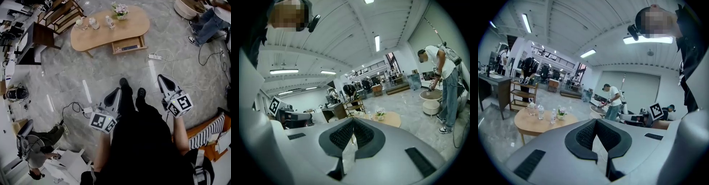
Q: Which of the surface at (375,48) and the table @ (392,119) is the camera farther from?
A. the table @ (392,119) B. the surface at (375,48)
A: B. the surface at (375,48)
Q: Camera distance of the surface at (395,103)?
A. 1.83 meters B. 0.84 meters C. 1.24 meters
A: A. 1.83 meters
Q: Order the surface at (348,49) and the surface at (315,117) by distance to the camera: which is closest?
A. the surface at (315,117) B. the surface at (348,49)
A: B. the surface at (348,49)
Q: How far off is the surface at (313,80) from whoever took this picture?
A. 1.96 meters B. 0.51 meters C. 3.86 meters D. 1.00 meters
A: C. 3.86 meters
